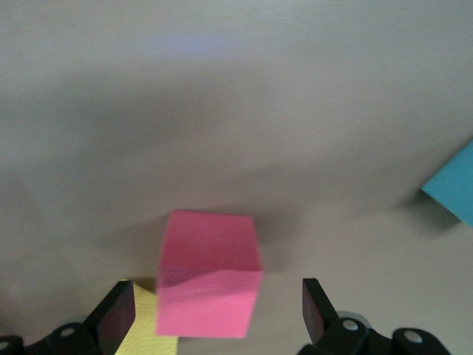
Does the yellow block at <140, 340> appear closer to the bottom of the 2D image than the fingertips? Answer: yes
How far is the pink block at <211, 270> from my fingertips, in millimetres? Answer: 9 mm
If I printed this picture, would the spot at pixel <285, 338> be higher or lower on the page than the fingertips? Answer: lower
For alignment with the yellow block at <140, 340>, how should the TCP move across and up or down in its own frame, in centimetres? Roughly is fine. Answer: 6 cm to the left / 7 cm down
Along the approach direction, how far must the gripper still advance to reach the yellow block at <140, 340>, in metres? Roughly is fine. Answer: 0.04 m
